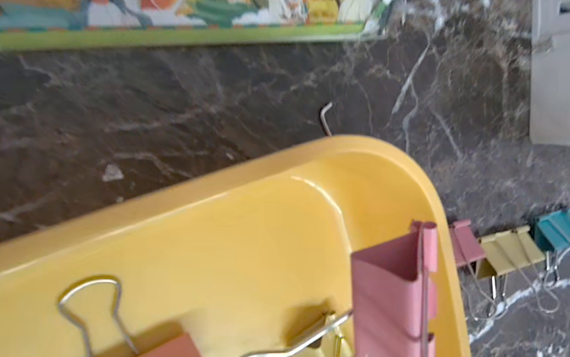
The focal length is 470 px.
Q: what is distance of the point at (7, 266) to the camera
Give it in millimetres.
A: 132 mm
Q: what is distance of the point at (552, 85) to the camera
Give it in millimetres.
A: 279 mm
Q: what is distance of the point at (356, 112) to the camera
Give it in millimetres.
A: 241 mm
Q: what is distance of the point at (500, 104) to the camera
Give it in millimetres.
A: 284 mm
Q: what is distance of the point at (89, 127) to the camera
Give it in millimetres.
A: 198 mm
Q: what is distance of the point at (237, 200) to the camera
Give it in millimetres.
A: 217 mm
